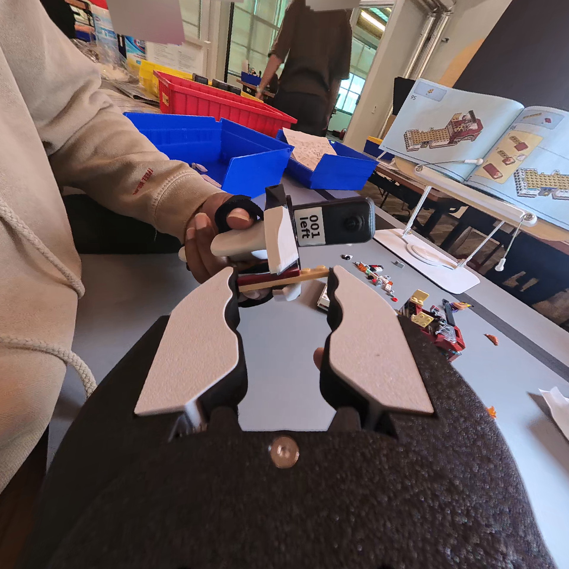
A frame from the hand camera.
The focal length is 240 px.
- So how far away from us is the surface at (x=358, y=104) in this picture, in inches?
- About 172.1 in.
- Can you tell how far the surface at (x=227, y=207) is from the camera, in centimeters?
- About 16.8 cm.
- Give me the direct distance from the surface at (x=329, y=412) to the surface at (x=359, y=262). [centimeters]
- About 28.9 cm.
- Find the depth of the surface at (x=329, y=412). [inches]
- About 8.5 in.
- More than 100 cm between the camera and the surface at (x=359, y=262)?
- No.
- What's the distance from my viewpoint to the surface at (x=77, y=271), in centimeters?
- About 21.6 cm.
